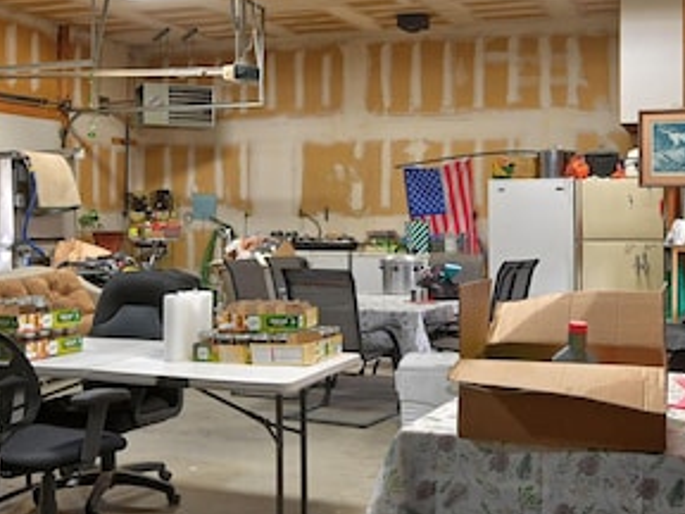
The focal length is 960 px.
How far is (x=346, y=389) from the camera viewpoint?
721cm

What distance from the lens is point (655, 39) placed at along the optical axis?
797cm

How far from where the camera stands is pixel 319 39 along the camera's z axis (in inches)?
400

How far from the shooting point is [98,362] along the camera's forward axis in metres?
3.84

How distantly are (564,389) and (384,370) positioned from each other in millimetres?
6272

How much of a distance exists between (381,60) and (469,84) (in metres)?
0.99

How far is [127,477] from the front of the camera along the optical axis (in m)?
4.42

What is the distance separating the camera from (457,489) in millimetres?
2039

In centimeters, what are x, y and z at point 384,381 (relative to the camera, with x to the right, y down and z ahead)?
(33, 98, 751)

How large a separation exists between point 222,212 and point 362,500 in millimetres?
6673

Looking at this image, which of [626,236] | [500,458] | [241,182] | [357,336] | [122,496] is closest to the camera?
[500,458]

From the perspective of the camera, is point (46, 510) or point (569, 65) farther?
point (569, 65)

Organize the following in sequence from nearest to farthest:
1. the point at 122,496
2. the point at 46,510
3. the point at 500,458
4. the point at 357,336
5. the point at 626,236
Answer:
the point at 500,458
the point at 46,510
the point at 122,496
the point at 357,336
the point at 626,236

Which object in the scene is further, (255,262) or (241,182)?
(241,182)

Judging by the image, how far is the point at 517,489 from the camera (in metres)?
1.98

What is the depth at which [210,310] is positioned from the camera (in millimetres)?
4033

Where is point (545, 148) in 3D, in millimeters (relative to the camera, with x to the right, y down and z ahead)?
(1997, -1061, 9416)

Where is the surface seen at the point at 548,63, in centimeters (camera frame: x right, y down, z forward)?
(203, -191, 948)

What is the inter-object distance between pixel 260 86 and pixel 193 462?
6011mm

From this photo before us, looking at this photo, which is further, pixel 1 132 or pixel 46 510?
pixel 1 132

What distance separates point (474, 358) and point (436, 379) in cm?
160

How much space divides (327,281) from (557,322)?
3396 mm

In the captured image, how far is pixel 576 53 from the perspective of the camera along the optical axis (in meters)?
9.39
